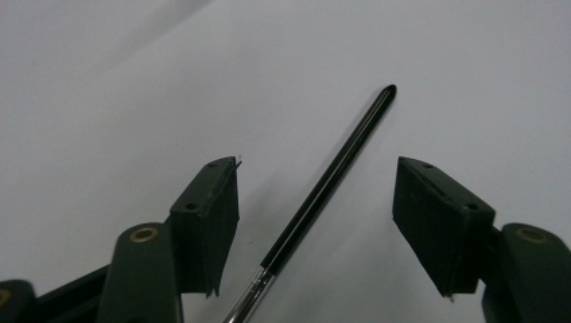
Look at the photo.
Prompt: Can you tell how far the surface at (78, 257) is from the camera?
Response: It's about 11.7 centimeters away.

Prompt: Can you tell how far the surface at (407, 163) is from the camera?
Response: It's about 9.1 centimeters away.

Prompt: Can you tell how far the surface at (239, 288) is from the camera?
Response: It's about 11.2 centimeters away.

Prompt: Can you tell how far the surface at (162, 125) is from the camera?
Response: It's about 13.9 centimeters away.

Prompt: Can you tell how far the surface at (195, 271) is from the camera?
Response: It's about 6.9 centimeters away.

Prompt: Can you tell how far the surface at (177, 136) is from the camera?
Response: It's about 13.6 centimeters away.

